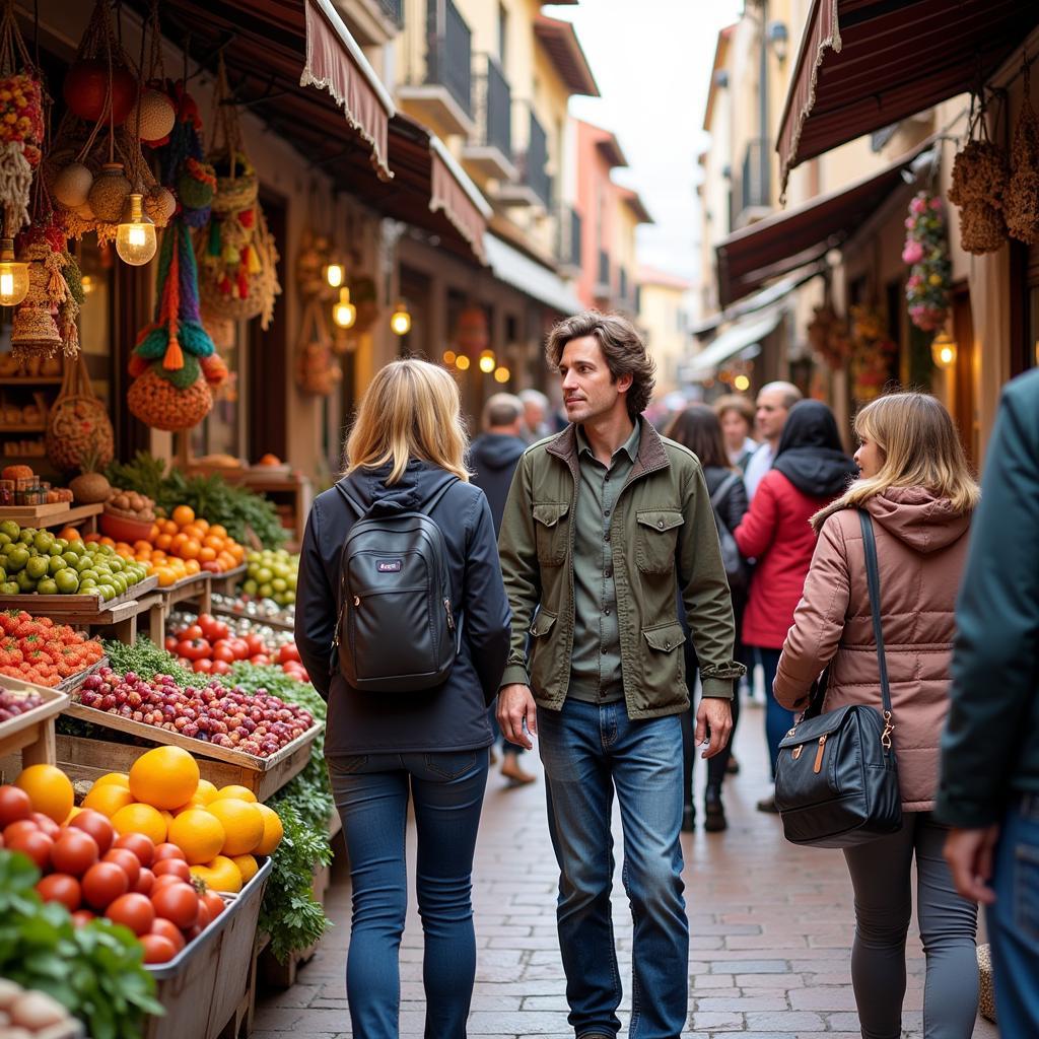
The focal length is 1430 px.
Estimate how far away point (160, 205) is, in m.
5.488
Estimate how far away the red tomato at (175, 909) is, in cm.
329.1
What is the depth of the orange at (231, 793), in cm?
428.1
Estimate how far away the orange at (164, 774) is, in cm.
396.5
